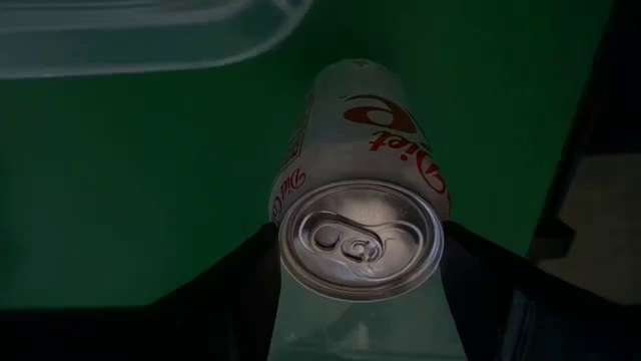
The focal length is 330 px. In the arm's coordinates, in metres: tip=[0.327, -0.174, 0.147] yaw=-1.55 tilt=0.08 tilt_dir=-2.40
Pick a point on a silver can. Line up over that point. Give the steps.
Silver can: at (359, 205)
Spot straight below the gripper: (352, 240)
Error right in the image ~ 0.000 m
Error up in the image ~ 0.016 m
Image right, in the arm's axes = (cos(yaw), sin(yaw)) = (cos(-1.55), sin(-1.55)) = (0.021, -1.000)
Image up, in the arm's axes = (-sin(yaw), cos(yaw)) = (1.000, 0.021)
Move = error right * image right + error up * image up = 0.000 * (0.021, -1.000) + 0.016 * (1.000, 0.021) = (0.016, 0.000) m
Goal = tip + move = (0.327, -0.174) + (0.016, 0.000) = (0.343, -0.174) m
Distance to move = sqrt(0.016**2 + 0.000**2) = 0.016 m
Lined up already (within 0.02 m)? 0.016 < 0.02, so yes
